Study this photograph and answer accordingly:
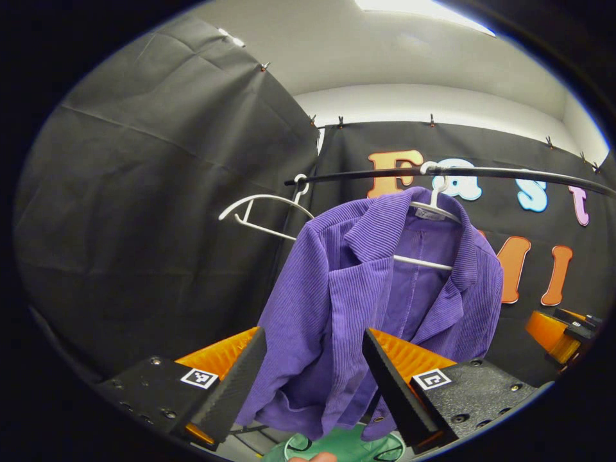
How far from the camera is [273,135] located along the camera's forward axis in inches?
31.38

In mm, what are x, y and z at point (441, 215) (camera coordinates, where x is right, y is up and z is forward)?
(215, 29, 282)

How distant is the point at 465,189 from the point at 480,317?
658 mm

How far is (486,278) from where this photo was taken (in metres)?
0.238

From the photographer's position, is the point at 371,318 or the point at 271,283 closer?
the point at 371,318

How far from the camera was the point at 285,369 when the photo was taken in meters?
0.226

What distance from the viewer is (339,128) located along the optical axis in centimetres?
112.0

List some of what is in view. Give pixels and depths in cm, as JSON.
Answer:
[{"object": "black rail", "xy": [486, 172], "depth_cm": 22.2}, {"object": "single purple jacket", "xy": [357, 301], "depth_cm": 22.2}]

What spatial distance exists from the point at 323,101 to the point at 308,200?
1796 mm

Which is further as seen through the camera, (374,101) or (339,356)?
(374,101)

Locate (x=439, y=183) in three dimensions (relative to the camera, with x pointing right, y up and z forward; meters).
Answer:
(0.552, 0.233, 0.714)

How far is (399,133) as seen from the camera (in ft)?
2.916

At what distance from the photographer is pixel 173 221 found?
47.2cm

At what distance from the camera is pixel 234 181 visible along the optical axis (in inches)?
25.67

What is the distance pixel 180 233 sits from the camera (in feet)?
1.621

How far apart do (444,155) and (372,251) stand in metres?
0.847

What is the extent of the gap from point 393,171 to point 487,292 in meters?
0.308

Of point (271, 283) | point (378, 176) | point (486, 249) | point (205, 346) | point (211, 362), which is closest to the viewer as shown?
point (211, 362)
